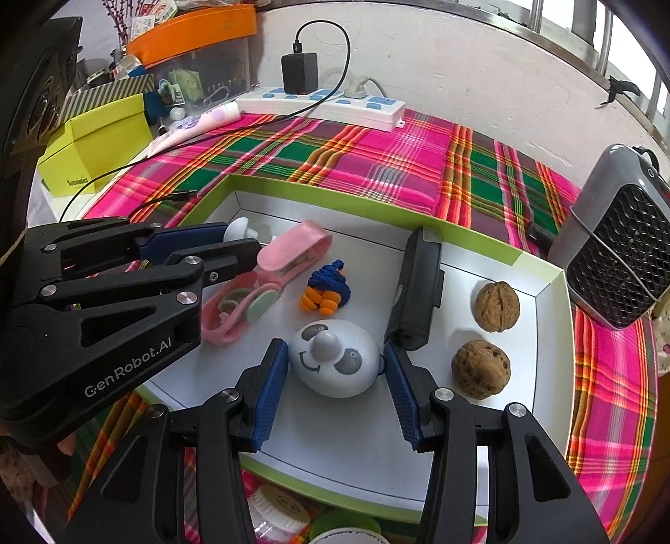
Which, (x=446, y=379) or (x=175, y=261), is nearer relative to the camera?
(x=175, y=261)

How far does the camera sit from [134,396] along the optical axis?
0.109m

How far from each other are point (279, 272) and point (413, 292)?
71 mm

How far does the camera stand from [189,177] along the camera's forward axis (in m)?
0.226

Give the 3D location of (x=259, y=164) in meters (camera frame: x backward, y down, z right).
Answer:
(-0.229, -0.115, -0.073)

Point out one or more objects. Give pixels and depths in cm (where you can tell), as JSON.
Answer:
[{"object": "pink clip", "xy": [268, 276], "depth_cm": 13.9}, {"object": "grey heater", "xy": [620, 243]}, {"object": "white panda-face toy", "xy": [335, 360], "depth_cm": 10.5}, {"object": "knob", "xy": [237, 228], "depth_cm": 13.1}, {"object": "black box", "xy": [417, 289], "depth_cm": 12.0}]

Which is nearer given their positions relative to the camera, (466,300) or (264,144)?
(466,300)

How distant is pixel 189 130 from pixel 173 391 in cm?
33.1

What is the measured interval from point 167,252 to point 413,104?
45.5cm

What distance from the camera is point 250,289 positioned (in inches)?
5.31

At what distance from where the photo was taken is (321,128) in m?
0.276

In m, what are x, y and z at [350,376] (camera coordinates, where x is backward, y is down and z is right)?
(-0.102, 0.040, 0.007)

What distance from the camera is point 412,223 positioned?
14.4 centimetres

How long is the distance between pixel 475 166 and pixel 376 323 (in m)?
0.232

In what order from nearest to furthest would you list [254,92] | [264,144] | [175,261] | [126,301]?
[126,301]
[175,261]
[264,144]
[254,92]

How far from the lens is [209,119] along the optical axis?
27.7cm

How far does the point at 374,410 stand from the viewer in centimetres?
11.3

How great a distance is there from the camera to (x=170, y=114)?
343mm
